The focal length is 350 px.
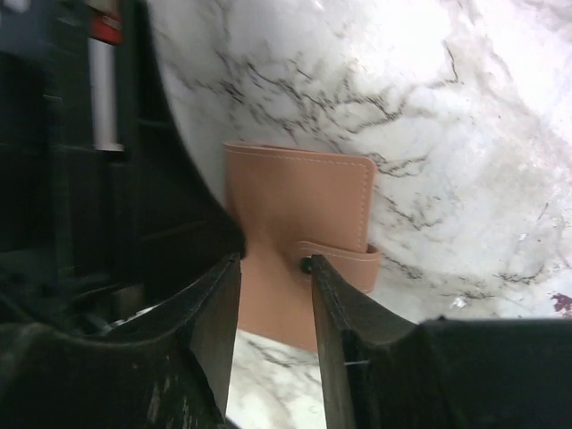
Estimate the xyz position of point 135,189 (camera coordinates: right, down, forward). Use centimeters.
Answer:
(-4.5, -0.8, 10.3)

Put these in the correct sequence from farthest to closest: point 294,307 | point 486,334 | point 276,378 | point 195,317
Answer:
point 276,378 → point 294,307 → point 195,317 → point 486,334

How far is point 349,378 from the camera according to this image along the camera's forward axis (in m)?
0.058

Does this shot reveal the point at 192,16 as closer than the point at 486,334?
No

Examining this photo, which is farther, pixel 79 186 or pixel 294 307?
pixel 294 307

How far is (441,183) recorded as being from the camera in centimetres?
16.6

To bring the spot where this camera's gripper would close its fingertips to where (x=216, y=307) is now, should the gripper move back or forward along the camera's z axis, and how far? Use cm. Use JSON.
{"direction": "back", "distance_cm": 4.8}

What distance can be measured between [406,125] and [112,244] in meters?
0.132

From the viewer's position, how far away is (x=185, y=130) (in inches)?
7.47

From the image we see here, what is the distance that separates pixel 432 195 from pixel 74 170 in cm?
14.7

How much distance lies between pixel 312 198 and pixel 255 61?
2.89 inches

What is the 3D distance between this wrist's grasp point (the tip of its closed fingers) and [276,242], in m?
0.026

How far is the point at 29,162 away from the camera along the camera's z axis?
8.4 centimetres

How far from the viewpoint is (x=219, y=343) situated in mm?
105

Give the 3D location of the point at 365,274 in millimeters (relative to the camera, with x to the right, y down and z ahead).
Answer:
(36, 27, 164)

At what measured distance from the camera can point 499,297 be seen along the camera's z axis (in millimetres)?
175

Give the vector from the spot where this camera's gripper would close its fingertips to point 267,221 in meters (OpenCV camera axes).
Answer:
(-0.005, -0.017, 0.023)

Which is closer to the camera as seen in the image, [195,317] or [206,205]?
[195,317]

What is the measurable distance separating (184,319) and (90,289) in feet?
0.110

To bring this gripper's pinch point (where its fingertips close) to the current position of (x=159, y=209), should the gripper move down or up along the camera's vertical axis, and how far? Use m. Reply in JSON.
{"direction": "up", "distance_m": 0.022}

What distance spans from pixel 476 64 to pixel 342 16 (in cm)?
6.2

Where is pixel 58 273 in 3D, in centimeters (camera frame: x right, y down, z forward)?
(-5.9, 1.4, 8.9)

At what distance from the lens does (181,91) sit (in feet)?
0.603

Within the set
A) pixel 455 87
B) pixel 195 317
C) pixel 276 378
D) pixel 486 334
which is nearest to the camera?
pixel 486 334

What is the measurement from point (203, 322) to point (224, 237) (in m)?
0.084

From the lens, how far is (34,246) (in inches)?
3.59

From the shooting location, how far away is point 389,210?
0.176 meters
